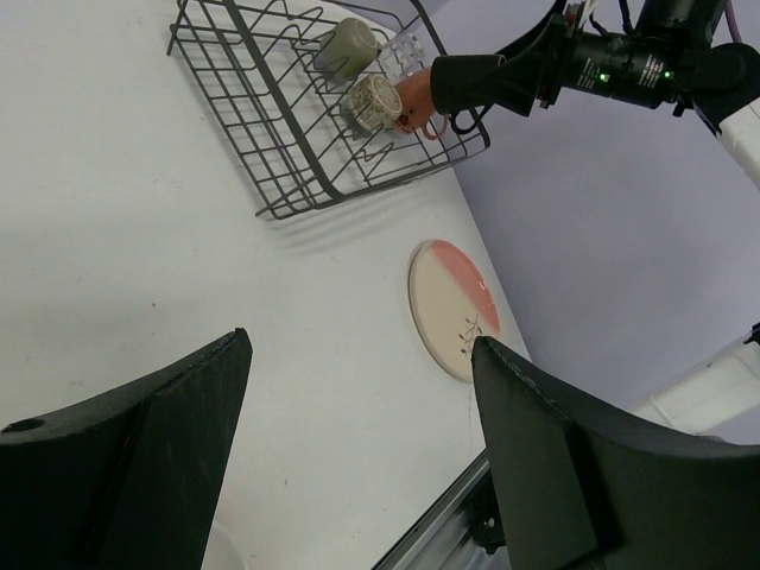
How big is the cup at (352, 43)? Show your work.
Physical size: about 7.9 cm
Edge pixels: (323, 70), (370, 28)
Size in pixels = sqrt((370 - 323)^2 + (70 - 28)^2) = 63 px
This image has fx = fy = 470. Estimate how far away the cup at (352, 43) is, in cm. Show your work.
Depth = focal length * physical size / size in pixels = 470 * 7.9 / 63 = 58.9 cm
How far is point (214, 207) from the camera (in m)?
0.424
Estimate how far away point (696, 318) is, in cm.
69.6
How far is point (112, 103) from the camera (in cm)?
38.2
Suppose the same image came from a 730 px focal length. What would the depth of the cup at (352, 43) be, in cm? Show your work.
Depth = focal length * physical size / size in pixels = 730 * 7.9 / 63 = 91.5 cm
